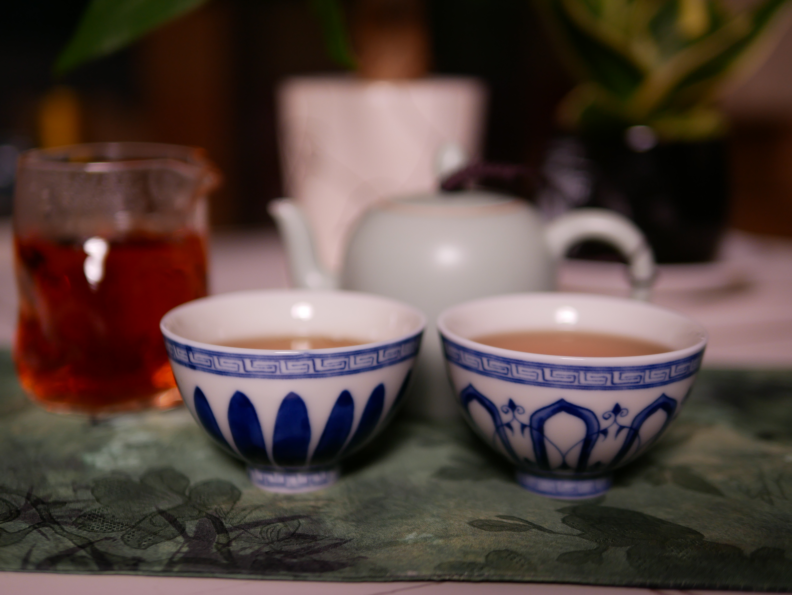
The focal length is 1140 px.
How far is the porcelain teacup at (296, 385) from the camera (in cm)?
34.2
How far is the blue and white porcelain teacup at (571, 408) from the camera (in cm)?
33.8
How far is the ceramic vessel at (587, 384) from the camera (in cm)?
33.8
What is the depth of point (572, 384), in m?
0.314
